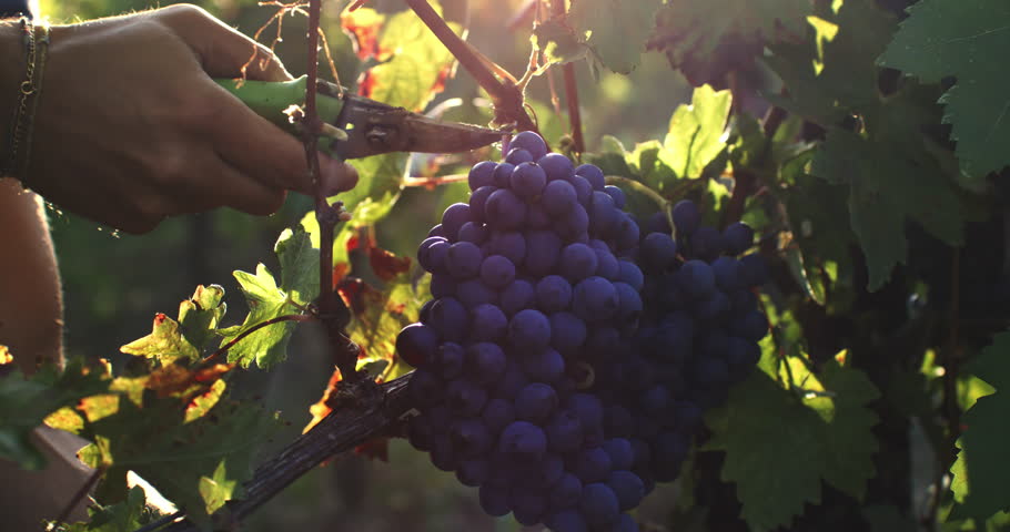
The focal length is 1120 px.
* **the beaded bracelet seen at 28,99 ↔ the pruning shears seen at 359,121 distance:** 127 millimeters
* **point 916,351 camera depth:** 617 millimeters
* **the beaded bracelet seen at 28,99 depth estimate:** 425 millimeters
